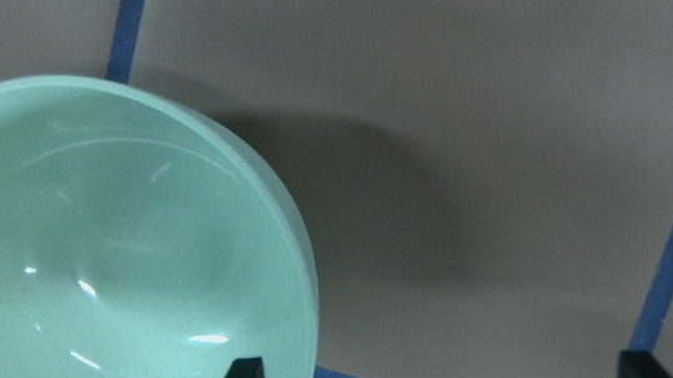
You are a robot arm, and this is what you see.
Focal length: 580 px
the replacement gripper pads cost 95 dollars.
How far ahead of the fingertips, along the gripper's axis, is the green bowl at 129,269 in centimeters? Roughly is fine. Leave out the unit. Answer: 7
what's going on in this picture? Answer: a shiny pale green bowl sits at the left on a grayish surface marked with blue lines, with dark gripper tips peeking in at the bottom.
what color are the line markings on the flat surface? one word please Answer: blue
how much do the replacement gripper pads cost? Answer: they cost 95 dollars.
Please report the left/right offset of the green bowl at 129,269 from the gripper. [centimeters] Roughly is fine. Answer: left by 12
